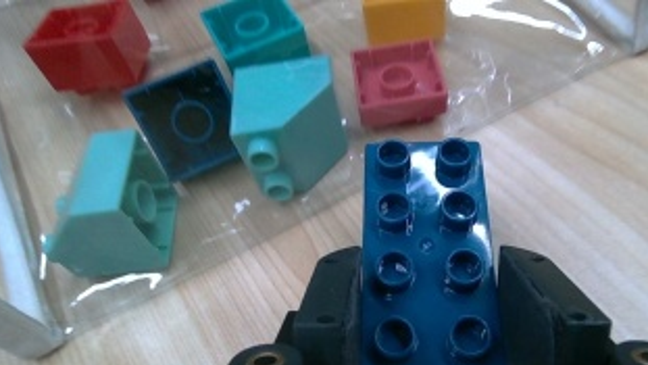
The teal block seen at [111, 240] sits 13.0 cm from the camera.
A gripper closing on the magenta brick seen at [396, 69] needs an opening of about 3.1 cm.
Along the camera's viewing axis, the magenta brick seen at [396, 69] is 16.7 cm out.
Measured in 3D, the distance from the magenta brick seen at [396, 69] to the orange block seen at [415, 21] is 2.2 cm.
Looking through the camera, the orange block seen at [415, 21] is about 17.2 cm away.
